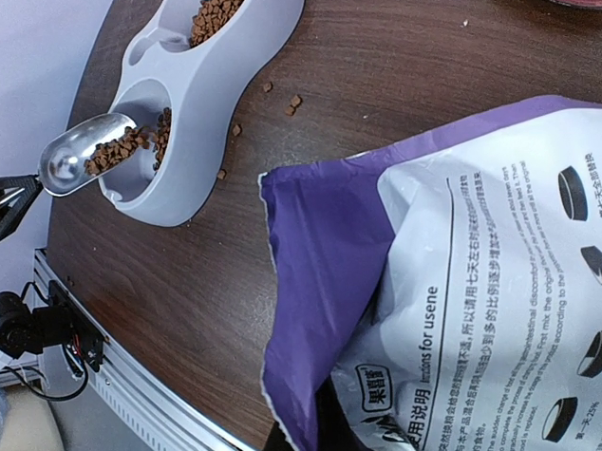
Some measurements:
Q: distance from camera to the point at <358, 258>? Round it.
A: 9 cm.
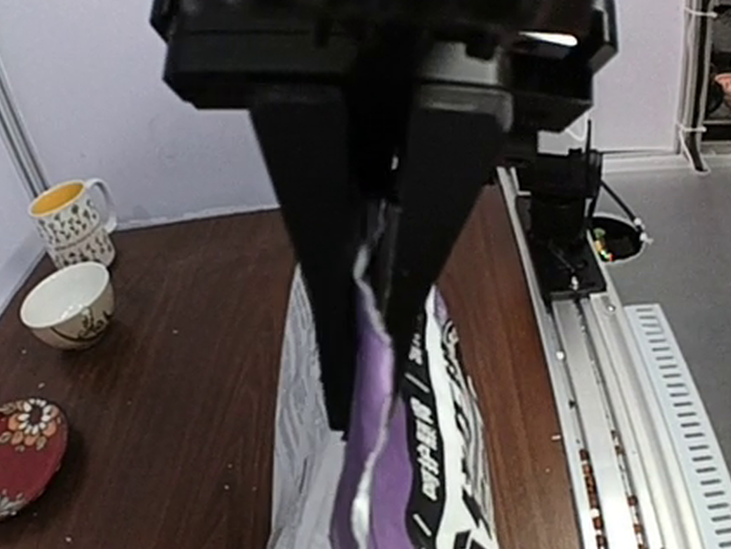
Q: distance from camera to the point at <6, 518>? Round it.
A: 44 cm.
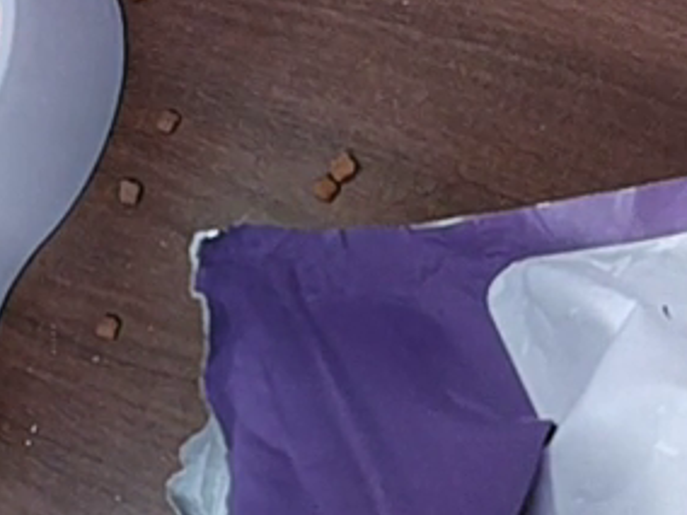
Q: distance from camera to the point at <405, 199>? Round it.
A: 26 cm.
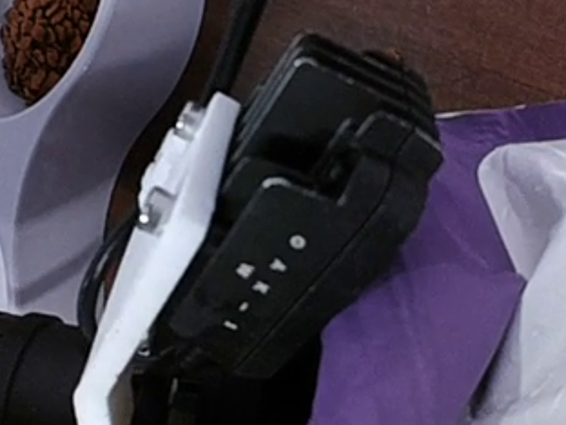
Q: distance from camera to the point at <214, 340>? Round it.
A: 10 cm.
